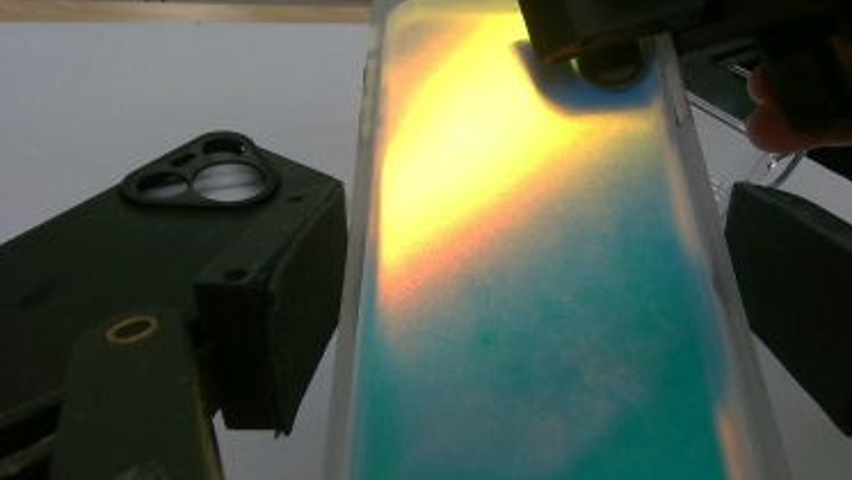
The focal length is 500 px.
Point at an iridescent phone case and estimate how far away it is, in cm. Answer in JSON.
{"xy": [547, 360], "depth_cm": 7.7}
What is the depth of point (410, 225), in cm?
8.8
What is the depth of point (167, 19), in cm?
40.2
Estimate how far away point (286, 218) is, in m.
0.082
